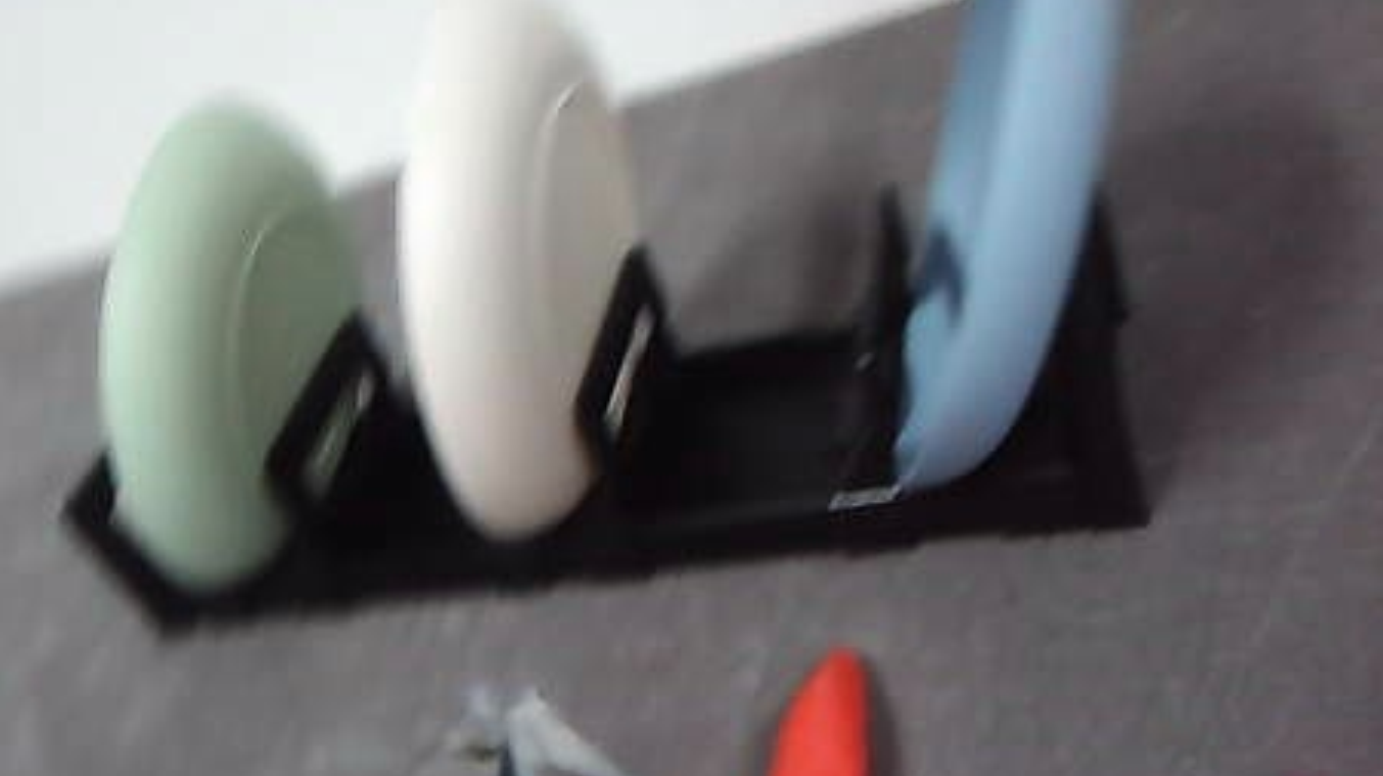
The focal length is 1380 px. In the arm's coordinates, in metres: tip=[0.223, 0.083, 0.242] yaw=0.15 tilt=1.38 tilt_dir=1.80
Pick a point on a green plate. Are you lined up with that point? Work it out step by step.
Green plate: pixel (216, 369)
Going straight down, the gripper lands: below the picture
Gap right in the picture ≈ -0.148 m
Gap up in the picture ≈ 0.330 m
Picture right, in the arm's axes = (cos(yaw), sin(yaw)) = (cos(0.15), sin(0.15)) = (0.989, 0.149)
Picture up, in the arm's axes = (-sin(yaw), cos(yaw)) = (-0.149, 0.989)
Move = gap right × picture right + gap up × picture up = -0.148 × (0.989, 0.149) + 0.330 × (-0.149, 0.989) = (-0.196, 0.304) m
Target = tip + move = (0.223, 0.083) + (-0.196, 0.304) = (0.027, 0.387) m
Length of the move = √((-0.196)² + 0.304²) = 0.362 m
Lined up (within 0.02 m)? 0.362 ≥ 0.02, so no
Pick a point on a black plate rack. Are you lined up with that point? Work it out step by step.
Black plate rack: pixel (731, 461)
Going straight down, the gripper lands: below the picture
Gap right in the picture ≈ 0.009 m
Gap up in the picture ≈ 0.343 m
Picture right, in the arm's axes = (cos(yaw), sin(yaw)) = (cos(0.15), sin(0.15)) = (0.989, 0.149)
Picture up, in the arm's axes = (-sin(yaw), cos(yaw)) = (-0.149, 0.989)
Move = gap right × picture right + gap up × picture up = 0.009 × (0.989, 0.149) + 0.343 × (-0.149, 0.989) = (-0.042, 0.341) m
Target = tip + move = (0.223, 0.083) + (-0.042, 0.341) = (0.181, 0.424) m
Length of the move = √((-0.042)² + 0.341²) = 0.344 m
Lined up (within 0.02 m)? 0.344 ≥ 0.02, so no
